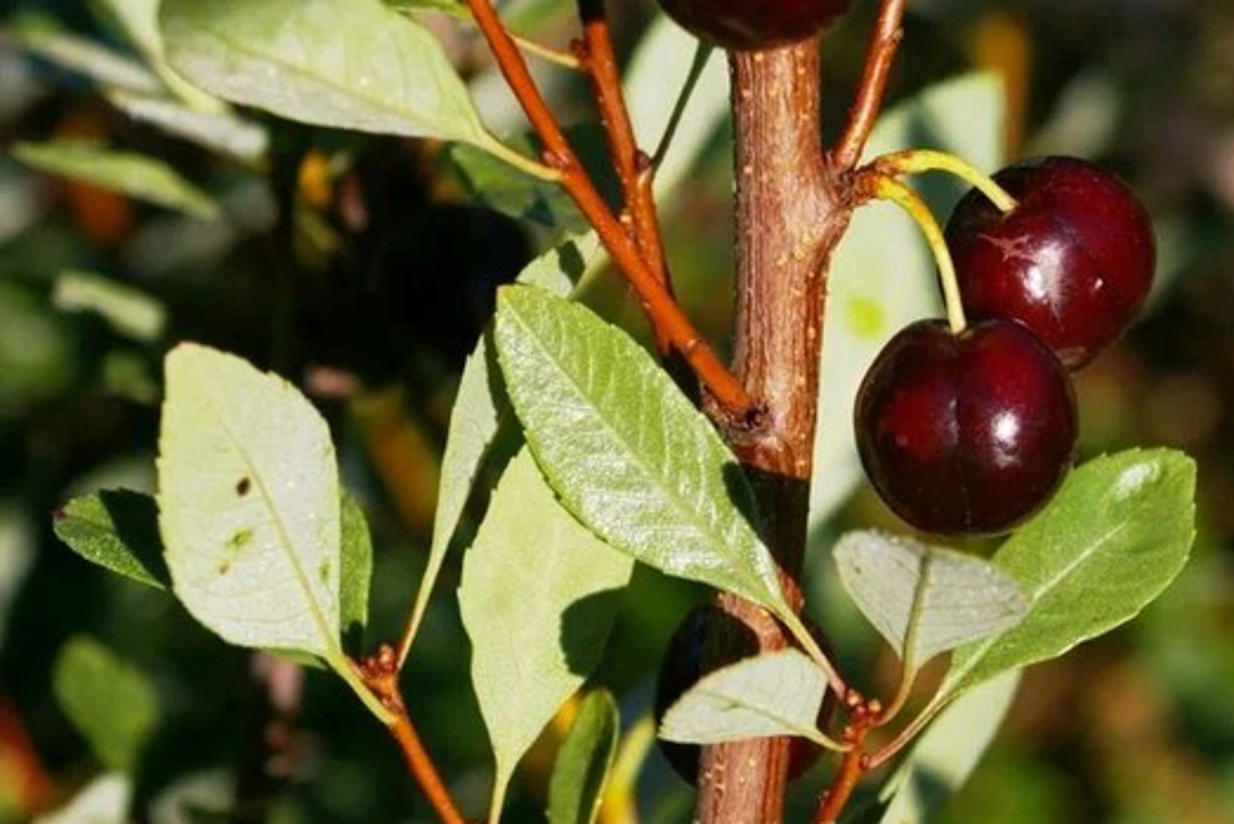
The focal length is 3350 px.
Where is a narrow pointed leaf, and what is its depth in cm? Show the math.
Pixel: (484, 421)
Edges: (404, 638), (569, 242)
Apparent span = √((569 - 404)² + (638 - 242)²) = 429 px
Physical span ≈ 3.3 cm
Distance = focal length · physical span / apparent span = 3350 · 3.3 / 429 = 25.8 cm
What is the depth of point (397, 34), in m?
0.238
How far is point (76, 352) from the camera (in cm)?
37.4
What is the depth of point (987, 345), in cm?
24.5
